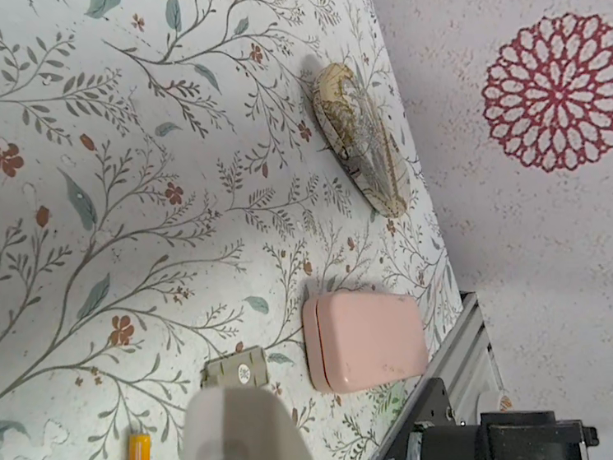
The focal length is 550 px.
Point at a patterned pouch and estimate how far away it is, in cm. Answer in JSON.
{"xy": [345, 109], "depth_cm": 48.4}
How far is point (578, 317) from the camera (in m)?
0.707
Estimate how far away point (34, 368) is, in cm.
24.5
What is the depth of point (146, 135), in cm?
32.8
